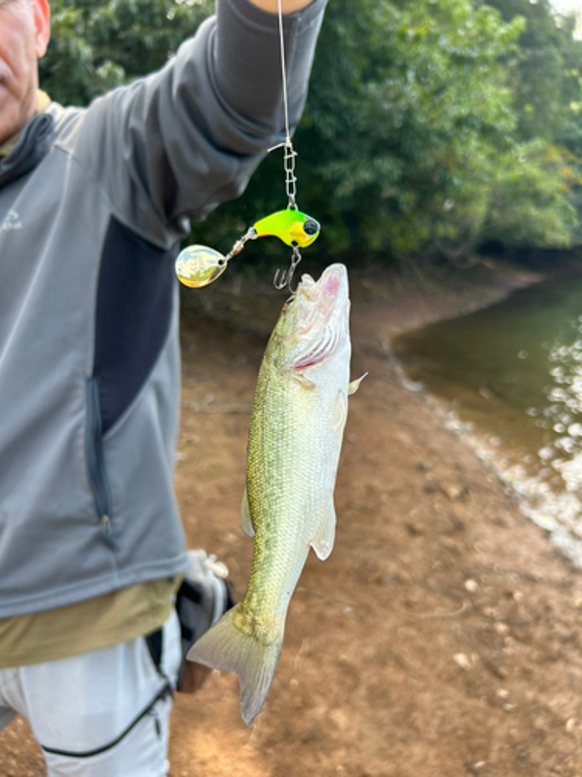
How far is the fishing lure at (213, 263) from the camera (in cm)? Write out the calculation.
Endpoints: (176, 275), (316, 220)
True size ≈ 9.4 cm
Size in pixels = √((316 - 176)² + (275 - 220)²) = 150 px
Focal length ≈ 630 px
Depth = focal length · true size / size in pixels = 630 · 9.4 / 150 = 39.5 cm
